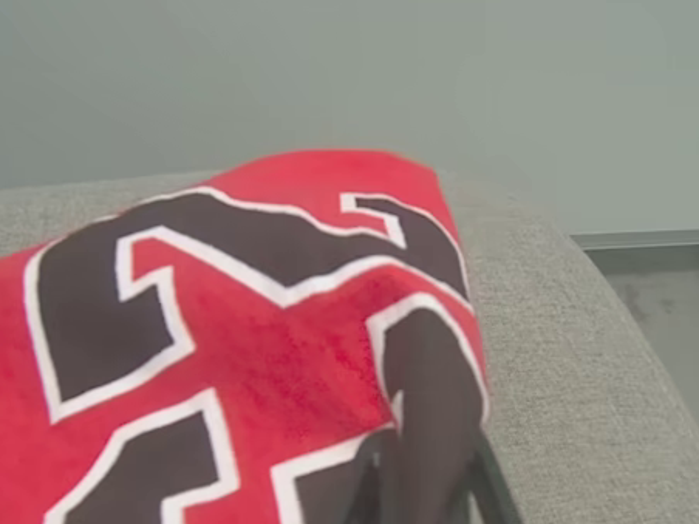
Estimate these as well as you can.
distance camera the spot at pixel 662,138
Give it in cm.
Roughly 66.3 centimetres
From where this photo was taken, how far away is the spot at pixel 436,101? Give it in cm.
Roughly 61.2 centimetres
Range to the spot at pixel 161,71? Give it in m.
Roughly 0.559 metres
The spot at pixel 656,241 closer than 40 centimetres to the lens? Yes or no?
No
